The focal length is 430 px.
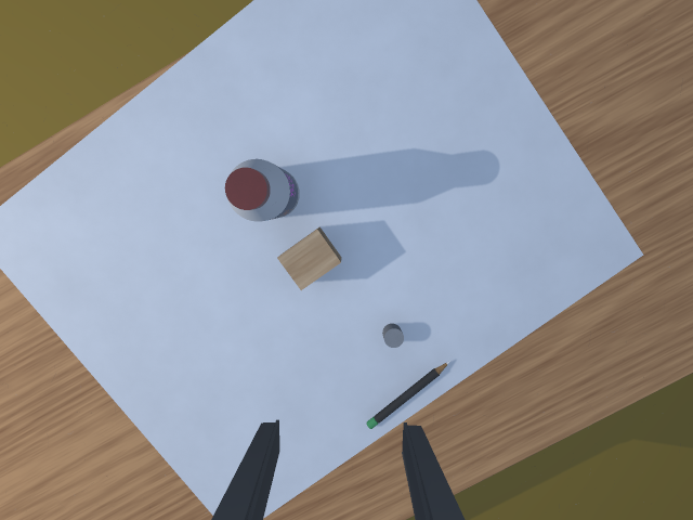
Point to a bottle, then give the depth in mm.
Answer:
(260,191), 302 mm

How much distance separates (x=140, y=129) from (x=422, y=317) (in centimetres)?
33.9

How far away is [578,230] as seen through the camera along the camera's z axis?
0.432 metres

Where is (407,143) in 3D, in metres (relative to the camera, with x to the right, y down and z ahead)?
(0.060, -0.115, 0.420)

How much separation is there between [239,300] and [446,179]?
0.243 meters

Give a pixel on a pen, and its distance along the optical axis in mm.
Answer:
(406, 395), 445 mm

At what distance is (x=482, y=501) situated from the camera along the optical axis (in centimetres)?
113.1

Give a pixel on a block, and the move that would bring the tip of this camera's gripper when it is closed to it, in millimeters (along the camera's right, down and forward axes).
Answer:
(310, 258), offset (-32, -50, 277)

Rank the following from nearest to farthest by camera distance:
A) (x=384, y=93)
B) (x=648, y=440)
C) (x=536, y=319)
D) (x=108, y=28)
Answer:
1. (x=384, y=93)
2. (x=536, y=319)
3. (x=108, y=28)
4. (x=648, y=440)

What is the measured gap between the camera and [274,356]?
0.448 metres

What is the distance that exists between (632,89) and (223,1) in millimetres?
891

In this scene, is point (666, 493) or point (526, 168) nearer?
point (526, 168)

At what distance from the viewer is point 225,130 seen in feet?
1.371

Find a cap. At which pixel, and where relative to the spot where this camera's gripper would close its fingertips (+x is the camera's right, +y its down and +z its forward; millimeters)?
(393, 335), offset (48, 27, 310)

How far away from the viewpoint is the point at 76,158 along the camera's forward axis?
42.1cm

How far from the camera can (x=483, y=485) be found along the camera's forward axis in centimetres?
112.5

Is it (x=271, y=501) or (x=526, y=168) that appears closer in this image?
(x=526, y=168)

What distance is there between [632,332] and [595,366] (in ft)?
0.173

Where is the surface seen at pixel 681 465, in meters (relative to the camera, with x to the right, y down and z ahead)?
(0.880, 0.539, 1.119)

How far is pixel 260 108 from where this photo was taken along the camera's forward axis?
415 mm

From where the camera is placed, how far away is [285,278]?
0.437 meters
